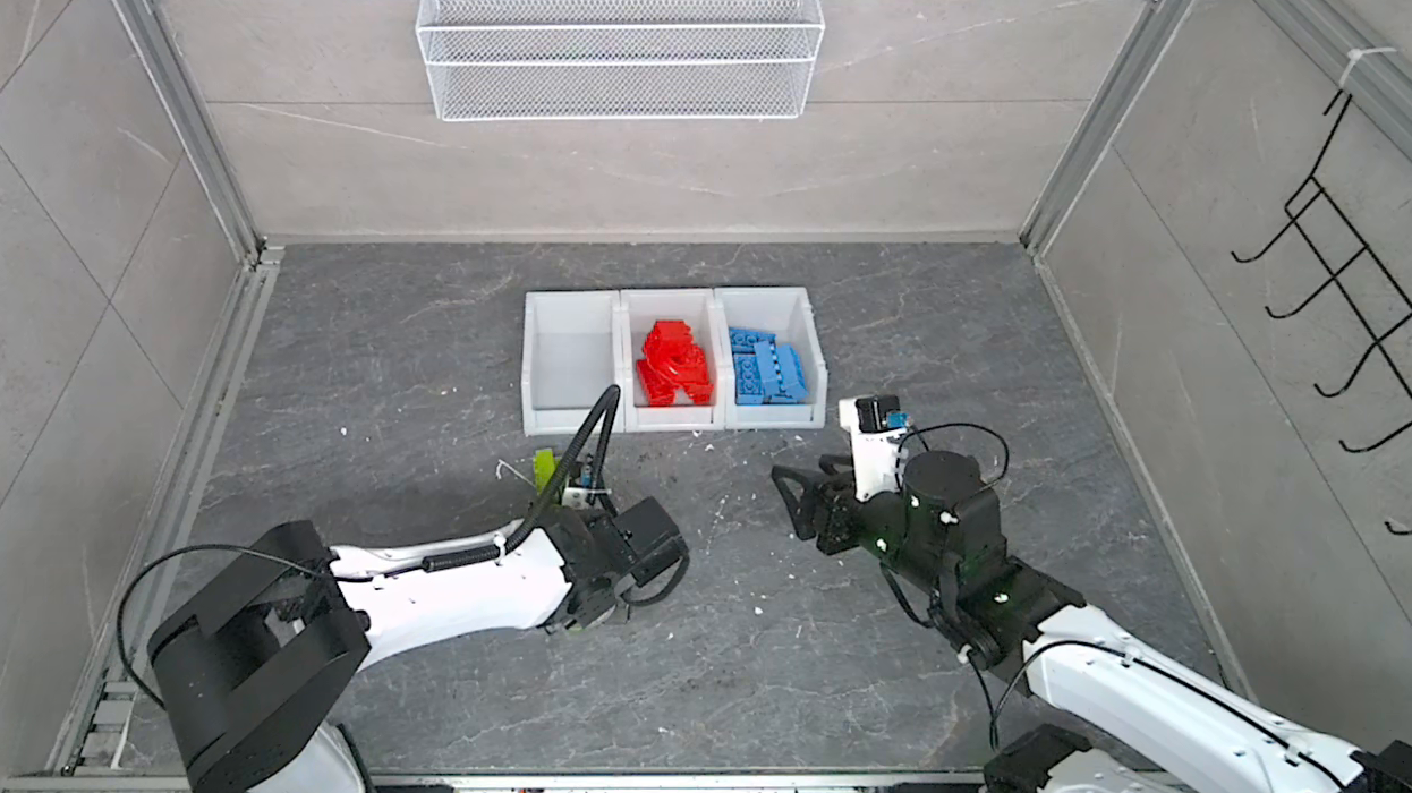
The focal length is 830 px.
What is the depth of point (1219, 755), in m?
0.470
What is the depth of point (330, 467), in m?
0.995
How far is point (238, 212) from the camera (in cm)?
120.2
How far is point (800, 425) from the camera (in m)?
1.017
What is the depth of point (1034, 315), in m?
1.153
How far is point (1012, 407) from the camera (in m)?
1.051
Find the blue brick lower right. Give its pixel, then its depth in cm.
(770, 372), 101.3 cm
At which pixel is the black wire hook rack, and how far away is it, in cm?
(1312, 210), 79.1 cm
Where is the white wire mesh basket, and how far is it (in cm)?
(732, 52), 90.3 cm
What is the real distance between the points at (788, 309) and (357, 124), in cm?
62.4
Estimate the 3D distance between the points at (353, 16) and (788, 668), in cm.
88.2
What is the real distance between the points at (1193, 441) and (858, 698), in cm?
51.4
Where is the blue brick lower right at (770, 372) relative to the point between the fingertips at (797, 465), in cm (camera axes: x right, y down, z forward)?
0.6, -8.2, 17.1
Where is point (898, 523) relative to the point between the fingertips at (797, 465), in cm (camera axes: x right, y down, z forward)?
5.7, 2.7, -12.9
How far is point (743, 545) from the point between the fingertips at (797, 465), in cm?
14.5
